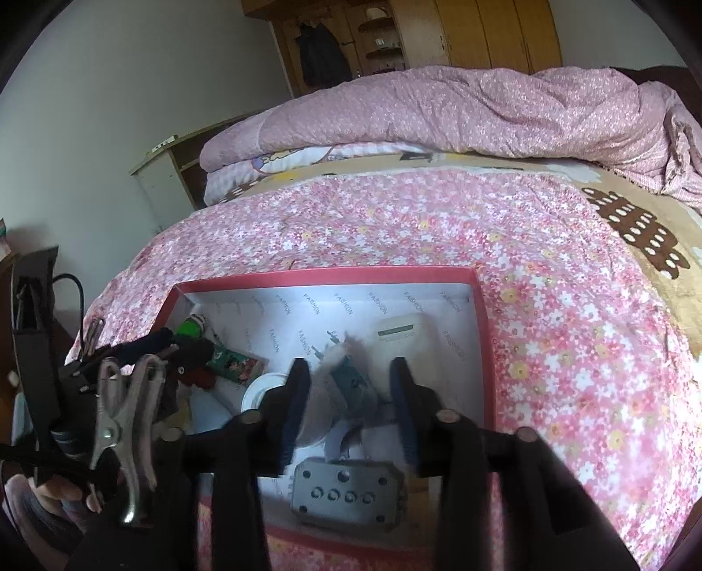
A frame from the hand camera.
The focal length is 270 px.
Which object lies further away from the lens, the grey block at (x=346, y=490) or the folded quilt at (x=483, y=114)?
The more distant is the folded quilt.
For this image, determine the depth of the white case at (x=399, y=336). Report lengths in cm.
Its depth is about 16.1 cm.
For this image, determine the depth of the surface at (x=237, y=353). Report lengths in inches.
Looks like 7.7 in.
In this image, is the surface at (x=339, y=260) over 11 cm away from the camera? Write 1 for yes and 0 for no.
1
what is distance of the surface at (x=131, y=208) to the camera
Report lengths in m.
The surface at (x=131, y=208) sits about 1.170 m away.
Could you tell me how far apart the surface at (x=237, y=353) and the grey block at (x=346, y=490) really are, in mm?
130 mm
